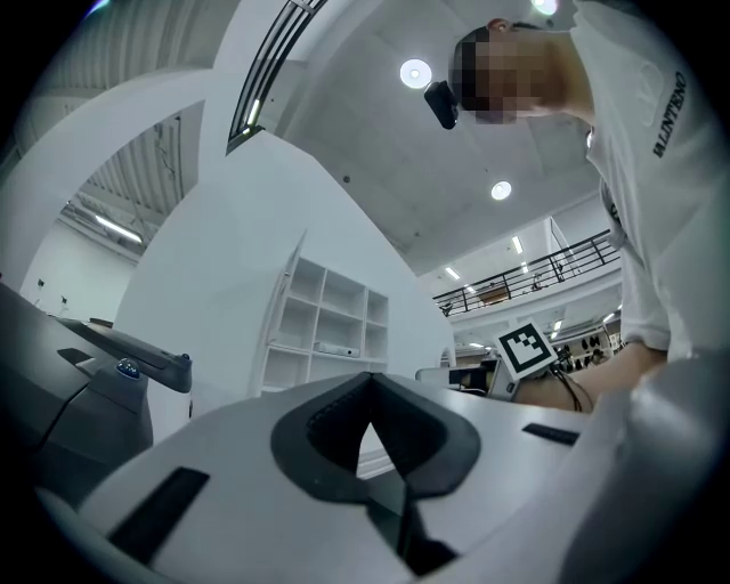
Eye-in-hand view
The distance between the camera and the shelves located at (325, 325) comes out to 1.41 m.
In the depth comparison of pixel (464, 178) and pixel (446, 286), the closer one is pixel (464, 178).
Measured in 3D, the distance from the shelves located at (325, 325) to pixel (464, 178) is 5.28 m.
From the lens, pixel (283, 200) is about 1.53 m away.
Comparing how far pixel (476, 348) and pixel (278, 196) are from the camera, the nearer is pixel (278, 196).
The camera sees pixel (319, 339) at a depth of 1.34 m.
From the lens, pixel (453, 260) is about 5.95 m away.
